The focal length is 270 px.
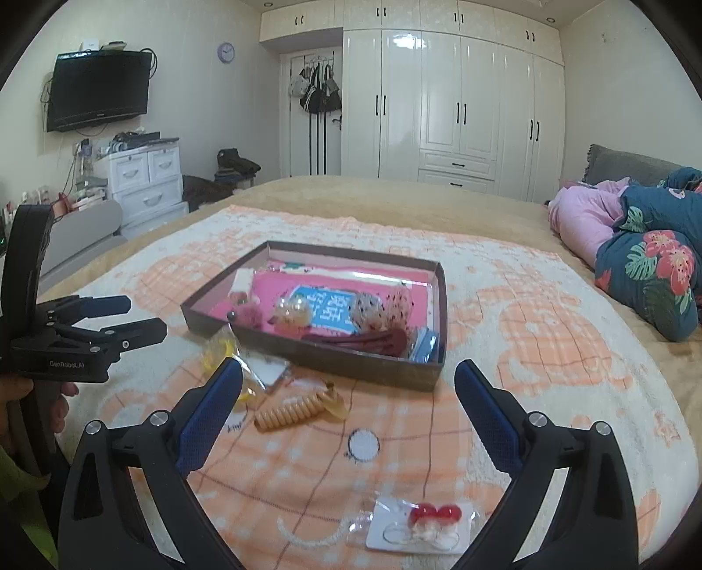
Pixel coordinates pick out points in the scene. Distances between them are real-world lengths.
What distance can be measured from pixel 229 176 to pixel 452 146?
2094 millimetres

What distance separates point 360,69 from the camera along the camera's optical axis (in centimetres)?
203.0

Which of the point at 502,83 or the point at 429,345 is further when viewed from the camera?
the point at 502,83

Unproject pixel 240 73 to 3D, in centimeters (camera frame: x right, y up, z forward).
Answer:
(-110.9, 221.3, 194.4)

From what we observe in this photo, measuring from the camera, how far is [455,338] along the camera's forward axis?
30.0 centimetres

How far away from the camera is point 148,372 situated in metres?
0.221

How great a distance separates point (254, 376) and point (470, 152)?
8.948ft

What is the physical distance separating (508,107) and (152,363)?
9.901 feet

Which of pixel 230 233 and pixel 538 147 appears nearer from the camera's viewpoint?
pixel 230 233

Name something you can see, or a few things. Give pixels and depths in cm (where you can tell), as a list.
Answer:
- coiled orange hair tie [285, 415]
- red bead earring card [428, 522]
- shallow dark box [334, 364]: 24.7 cm

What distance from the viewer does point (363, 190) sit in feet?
3.889

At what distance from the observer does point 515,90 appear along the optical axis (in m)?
1.706

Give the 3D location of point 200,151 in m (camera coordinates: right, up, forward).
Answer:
(-1.285, 1.184, 1.863)

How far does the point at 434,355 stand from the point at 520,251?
513 millimetres

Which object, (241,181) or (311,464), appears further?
(241,181)

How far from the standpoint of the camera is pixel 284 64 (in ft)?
8.268

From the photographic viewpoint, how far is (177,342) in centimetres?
27.4

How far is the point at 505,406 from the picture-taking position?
71mm
